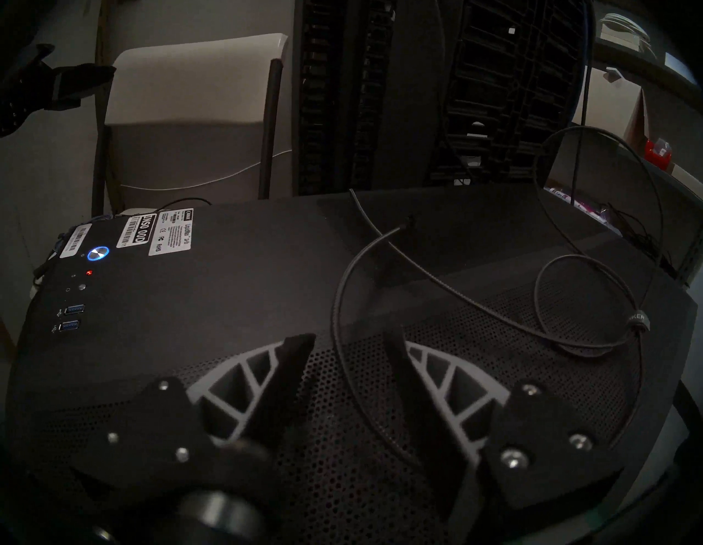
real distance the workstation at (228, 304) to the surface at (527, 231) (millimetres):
300
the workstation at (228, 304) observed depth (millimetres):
152
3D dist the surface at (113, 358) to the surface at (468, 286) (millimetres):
221
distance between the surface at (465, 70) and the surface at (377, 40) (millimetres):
689
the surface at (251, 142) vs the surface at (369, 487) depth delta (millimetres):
835
